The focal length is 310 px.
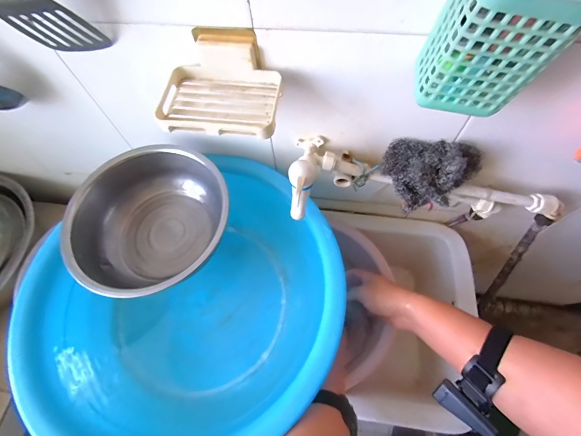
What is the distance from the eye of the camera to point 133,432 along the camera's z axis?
38.2 cm

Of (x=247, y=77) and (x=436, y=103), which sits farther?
(x=247, y=77)

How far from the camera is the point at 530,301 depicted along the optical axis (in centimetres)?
100.8

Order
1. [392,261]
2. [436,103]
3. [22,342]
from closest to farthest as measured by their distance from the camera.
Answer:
[436,103] < [22,342] < [392,261]

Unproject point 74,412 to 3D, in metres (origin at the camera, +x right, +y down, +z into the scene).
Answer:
(-0.256, 0.230, 0.368)

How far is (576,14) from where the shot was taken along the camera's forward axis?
197 mm

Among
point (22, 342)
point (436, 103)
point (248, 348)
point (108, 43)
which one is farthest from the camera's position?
point (248, 348)

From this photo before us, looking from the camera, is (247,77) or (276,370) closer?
(247,77)

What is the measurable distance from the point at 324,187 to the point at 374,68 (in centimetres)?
26.1

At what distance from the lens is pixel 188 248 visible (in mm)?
474

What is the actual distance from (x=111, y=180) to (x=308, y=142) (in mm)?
283

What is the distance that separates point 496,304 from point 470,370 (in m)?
0.836

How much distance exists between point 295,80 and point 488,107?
0.662ft

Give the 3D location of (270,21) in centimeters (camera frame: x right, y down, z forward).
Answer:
(-2.0, -19.5, 30.9)

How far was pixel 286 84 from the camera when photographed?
36.8 centimetres

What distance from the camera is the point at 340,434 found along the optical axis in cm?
35.1

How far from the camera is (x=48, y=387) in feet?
1.222

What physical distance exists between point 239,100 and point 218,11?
0.280 feet

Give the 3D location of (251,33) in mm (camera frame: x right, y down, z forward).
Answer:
(-40, -191, 322)

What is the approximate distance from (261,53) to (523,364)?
1.418ft

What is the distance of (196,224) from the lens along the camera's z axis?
48.4cm

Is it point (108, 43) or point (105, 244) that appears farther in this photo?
point (105, 244)

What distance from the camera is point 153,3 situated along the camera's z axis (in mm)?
311
